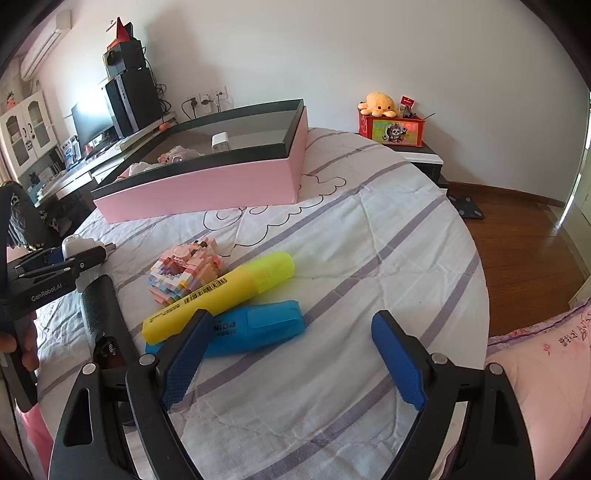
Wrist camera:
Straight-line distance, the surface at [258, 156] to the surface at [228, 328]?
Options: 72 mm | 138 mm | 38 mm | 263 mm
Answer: 138 mm
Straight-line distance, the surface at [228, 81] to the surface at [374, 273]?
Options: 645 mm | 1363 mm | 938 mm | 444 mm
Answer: 1363 mm
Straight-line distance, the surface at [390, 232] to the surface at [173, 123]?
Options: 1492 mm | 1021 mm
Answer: 1492 mm
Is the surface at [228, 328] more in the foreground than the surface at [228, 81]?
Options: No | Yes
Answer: Yes
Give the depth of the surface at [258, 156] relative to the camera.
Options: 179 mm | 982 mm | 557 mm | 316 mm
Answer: 179 mm
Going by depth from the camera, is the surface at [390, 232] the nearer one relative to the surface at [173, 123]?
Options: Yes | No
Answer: Yes
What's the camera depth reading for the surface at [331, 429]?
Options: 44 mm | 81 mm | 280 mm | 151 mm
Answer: 81 mm
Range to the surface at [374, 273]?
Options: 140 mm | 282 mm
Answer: 140 mm
